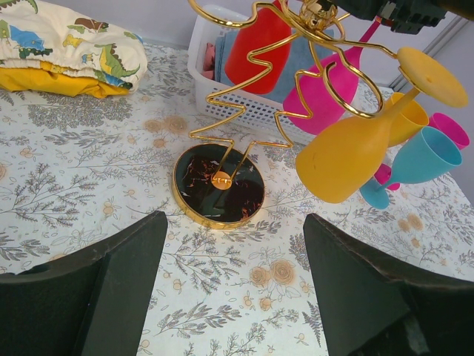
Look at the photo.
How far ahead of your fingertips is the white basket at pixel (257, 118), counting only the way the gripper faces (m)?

Looks like 0.363m.

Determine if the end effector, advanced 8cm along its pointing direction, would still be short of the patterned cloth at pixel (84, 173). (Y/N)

Y.

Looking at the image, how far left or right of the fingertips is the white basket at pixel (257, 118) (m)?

Looks like 0.040m to the right.

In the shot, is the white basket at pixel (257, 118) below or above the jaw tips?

The white basket at pixel (257, 118) appears above the jaw tips in the shot.

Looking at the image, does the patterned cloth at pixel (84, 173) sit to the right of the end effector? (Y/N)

N.

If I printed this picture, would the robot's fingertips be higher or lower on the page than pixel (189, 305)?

The robot's fingertips are higher in the picture.

